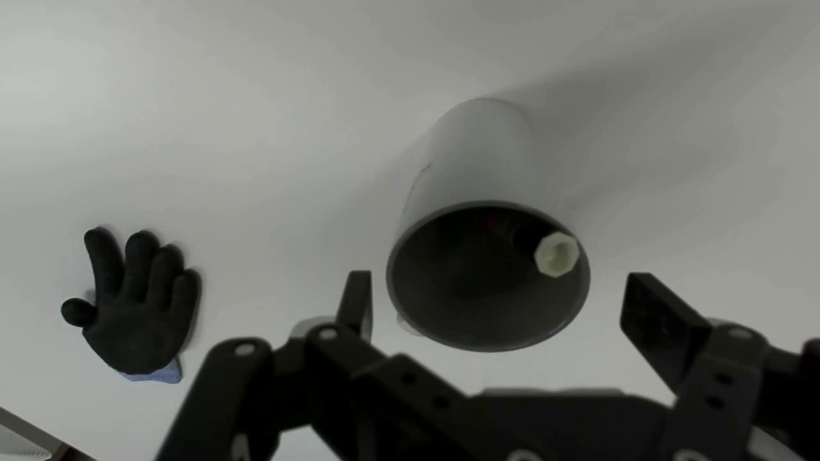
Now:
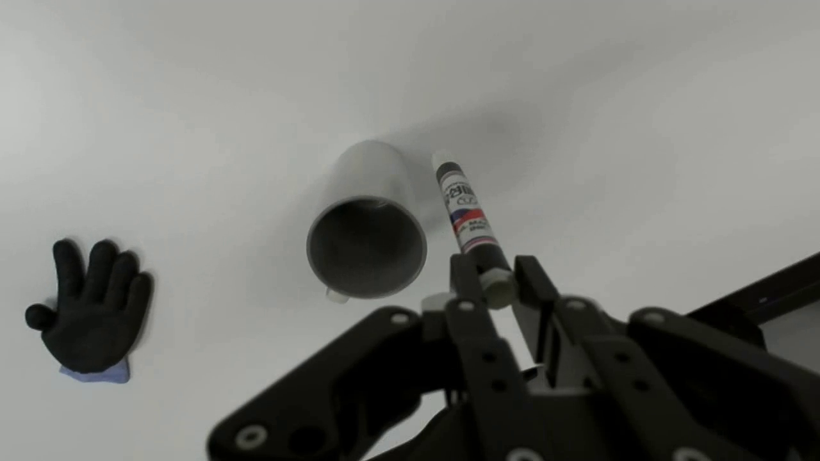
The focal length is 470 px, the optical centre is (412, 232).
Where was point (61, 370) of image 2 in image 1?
[109, 368]
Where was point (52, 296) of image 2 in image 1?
[91, 289]
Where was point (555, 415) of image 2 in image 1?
on the gripper
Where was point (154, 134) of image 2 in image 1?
[190, 101]
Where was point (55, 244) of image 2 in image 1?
[86, 234]
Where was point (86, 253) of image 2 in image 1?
[122, 245]
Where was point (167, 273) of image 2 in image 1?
[216, 272]
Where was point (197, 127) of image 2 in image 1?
[245, 93]
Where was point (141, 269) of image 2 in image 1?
[185, 266]
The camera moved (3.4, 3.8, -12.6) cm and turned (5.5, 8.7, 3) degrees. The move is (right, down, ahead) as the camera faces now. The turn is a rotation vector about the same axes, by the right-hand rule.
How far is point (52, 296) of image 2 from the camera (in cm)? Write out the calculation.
Match in image 1: (91, 289)
Lens distortion: small
With the camera's turn undone = (91, 289) rotated by (-5.5, -8.7, -3) degrees = (-30, 368)
Shift in x = -30 - 52 = -82 px
Pixels from centre = -30 - 412 = -442 px
Depth = (focal length × move right - pixels from centre × move ahead) / shift = (470 × 3.4 - (-442) × (-12.6)) / (-82) = (1598 - 5569.2) / (-82) = -3971.2 / (-82) = 48.4 cm
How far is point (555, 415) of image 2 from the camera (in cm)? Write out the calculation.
Match in image 1: it moves with the camera, so can't triangulate
Depth by eye ≈ 9.0 cm
